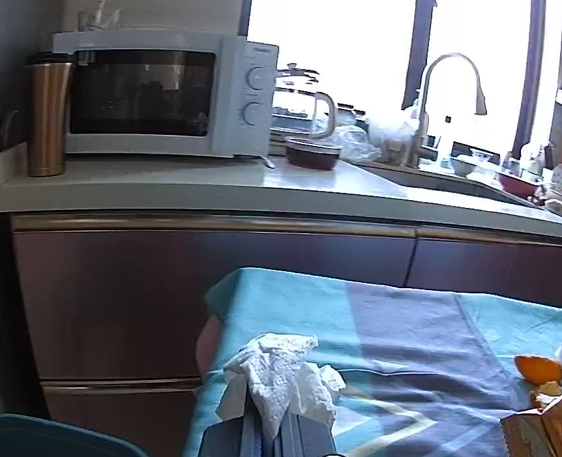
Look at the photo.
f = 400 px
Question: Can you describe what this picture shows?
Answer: A gripper holds a crumpled white tissue near a table with a blue and purple cloth, in front of a kitchen counter with a microwave, a glass jug and a sink by a bright window.

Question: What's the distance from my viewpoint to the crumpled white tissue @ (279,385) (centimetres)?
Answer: Somewhere near 10.7 cm.

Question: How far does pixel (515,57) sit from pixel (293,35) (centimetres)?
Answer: Roughly 111.8 cm.

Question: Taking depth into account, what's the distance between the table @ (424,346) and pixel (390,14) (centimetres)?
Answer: ~131.9 cm

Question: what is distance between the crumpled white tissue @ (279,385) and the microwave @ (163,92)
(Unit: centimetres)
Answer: It's about 70.8 cm.

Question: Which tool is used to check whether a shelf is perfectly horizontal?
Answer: A spirit level

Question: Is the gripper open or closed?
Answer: It is closed on a crumpled white tissue.

